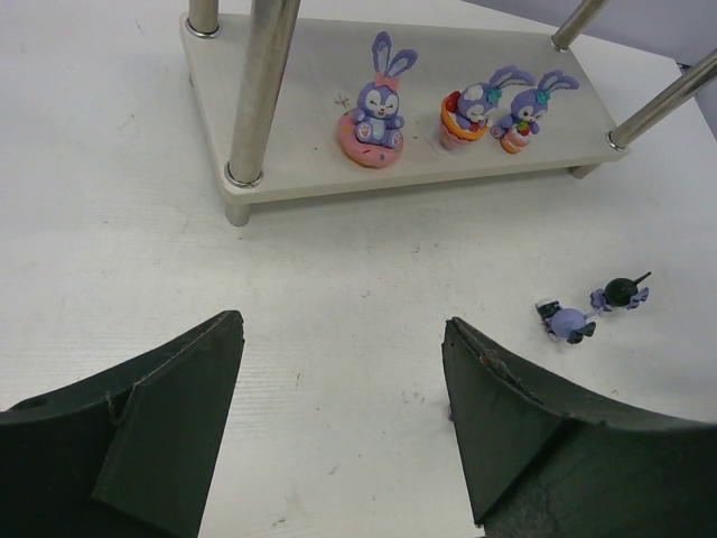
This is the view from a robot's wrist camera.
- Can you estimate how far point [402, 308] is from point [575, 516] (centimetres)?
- ~35.9 cm
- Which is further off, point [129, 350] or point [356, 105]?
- point [356, 105]
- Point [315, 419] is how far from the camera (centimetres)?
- ~35.8 cm
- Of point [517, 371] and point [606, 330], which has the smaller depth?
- point [517, 371]
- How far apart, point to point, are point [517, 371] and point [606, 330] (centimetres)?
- ~47.8 cm
